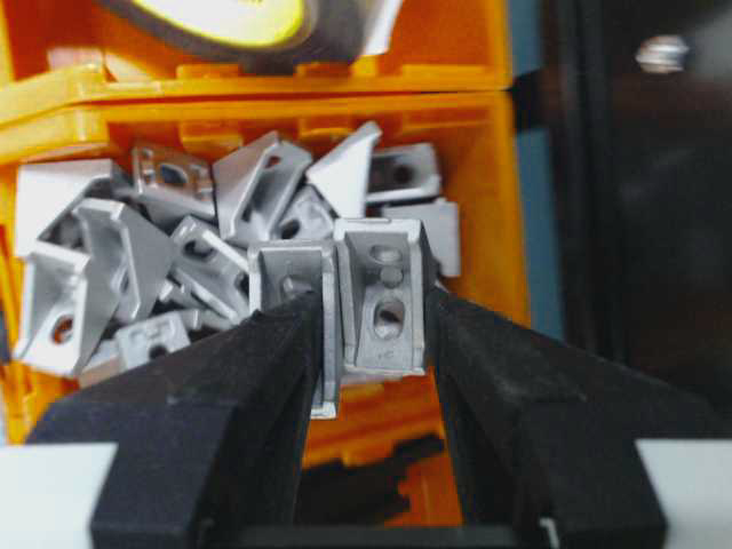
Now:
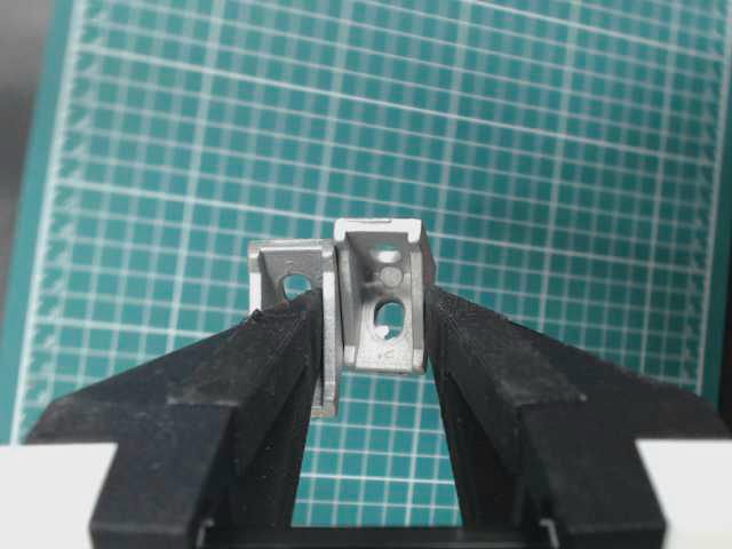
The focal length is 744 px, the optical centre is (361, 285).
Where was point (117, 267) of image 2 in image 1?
out of view
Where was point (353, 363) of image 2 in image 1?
moved
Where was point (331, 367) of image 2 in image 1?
moved
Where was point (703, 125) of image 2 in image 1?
out of view
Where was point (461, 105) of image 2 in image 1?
out of view
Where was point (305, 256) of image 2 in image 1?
moved
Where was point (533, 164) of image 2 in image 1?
out of view
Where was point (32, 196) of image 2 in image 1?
out of view
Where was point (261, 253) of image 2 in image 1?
moved
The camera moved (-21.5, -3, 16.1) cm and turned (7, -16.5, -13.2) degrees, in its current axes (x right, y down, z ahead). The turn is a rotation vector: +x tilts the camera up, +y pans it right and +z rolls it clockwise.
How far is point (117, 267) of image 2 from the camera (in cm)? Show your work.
Match in image 1: out of view, so can't triangulate
Depth by eye ≈ 26.4 cm
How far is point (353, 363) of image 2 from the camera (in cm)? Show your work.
Match in image 1: it moved, so can't triangulate
Depth by eye ≈ 16.2 cm
